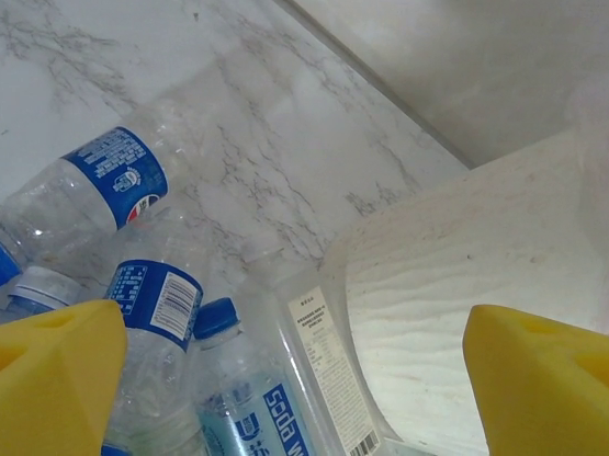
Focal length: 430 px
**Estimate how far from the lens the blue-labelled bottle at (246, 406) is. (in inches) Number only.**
10.5

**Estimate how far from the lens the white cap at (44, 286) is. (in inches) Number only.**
9.0

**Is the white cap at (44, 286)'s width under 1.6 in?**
Yes.

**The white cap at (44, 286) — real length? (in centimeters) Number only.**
3.2

